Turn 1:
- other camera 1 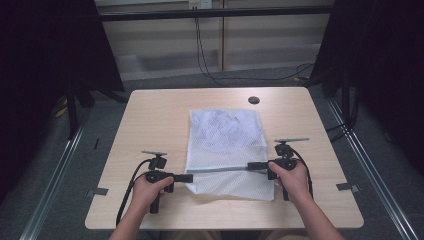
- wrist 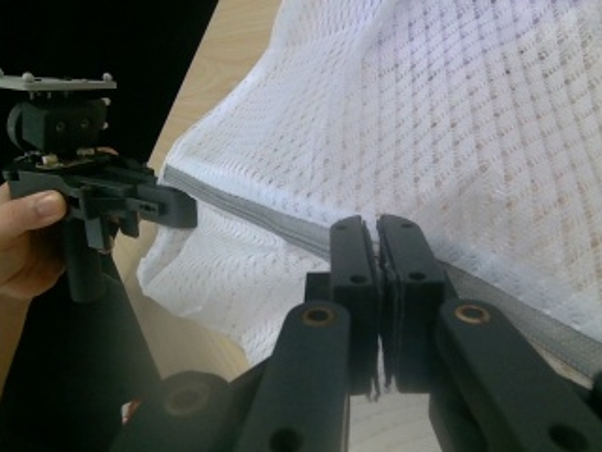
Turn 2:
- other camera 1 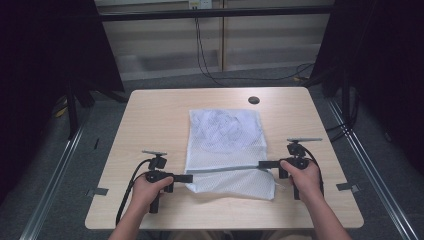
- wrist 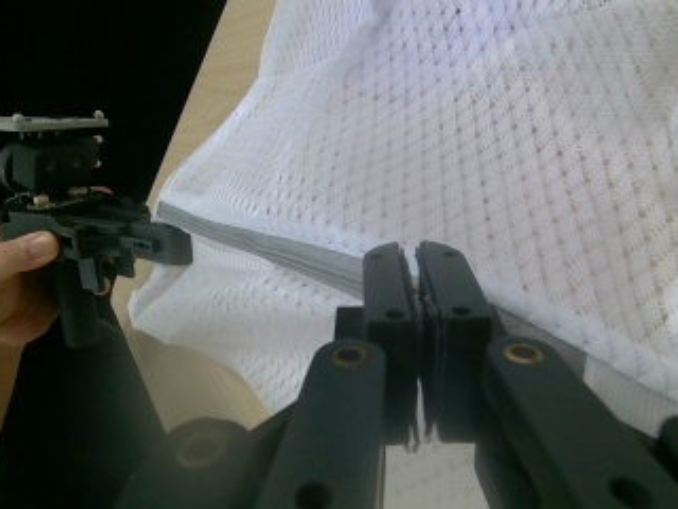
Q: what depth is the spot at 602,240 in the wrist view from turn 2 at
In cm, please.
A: Roughly 13.0cm.
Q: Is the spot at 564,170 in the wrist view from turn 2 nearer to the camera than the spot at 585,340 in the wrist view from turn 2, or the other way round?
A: It looks like the spot at 585,340 in the wrist view from turn 2 is nearer.
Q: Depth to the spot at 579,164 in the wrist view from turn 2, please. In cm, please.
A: That's 14.2cm.
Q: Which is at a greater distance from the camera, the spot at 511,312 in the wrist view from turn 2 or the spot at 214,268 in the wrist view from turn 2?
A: It would be the spot at 214,268 in the wrist view from turn 2.
